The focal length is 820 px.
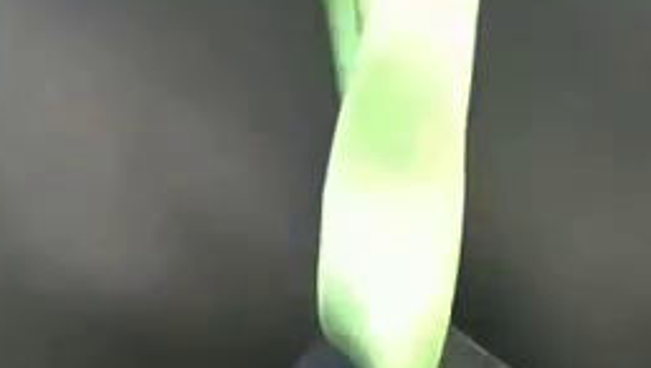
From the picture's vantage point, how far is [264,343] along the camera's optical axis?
0.466 ft

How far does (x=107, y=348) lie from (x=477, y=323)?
6.5cm

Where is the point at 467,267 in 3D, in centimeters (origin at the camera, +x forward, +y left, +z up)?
(14.0, -2.4, -1.4)

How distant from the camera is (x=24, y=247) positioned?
149 millimetres

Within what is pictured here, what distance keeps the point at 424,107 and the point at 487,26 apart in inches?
2.25

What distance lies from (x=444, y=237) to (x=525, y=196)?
0.172ft

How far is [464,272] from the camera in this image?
0.459 feet

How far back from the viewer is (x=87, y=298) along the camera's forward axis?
14.6 centimetres

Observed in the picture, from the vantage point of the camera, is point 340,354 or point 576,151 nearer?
point 340,354

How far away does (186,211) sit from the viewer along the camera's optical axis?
0.146 metres

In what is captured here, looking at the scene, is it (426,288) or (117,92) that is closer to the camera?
(426,288)

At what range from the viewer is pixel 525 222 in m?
0.140

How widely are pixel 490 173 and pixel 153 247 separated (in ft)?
0.197

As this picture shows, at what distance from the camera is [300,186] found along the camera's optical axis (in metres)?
0.144

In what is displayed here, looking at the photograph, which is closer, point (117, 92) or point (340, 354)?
point (340, 354)

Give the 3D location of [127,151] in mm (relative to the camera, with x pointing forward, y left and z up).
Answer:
(149, 35, 6)

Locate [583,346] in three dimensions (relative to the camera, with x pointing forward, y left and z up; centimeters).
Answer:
(13.6, -4.3, -2.7)

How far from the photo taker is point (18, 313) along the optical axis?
0.484 ft

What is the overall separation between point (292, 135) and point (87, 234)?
0.133ft

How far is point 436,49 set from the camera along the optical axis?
0.094 meters

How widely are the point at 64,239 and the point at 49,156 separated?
1.5 cm
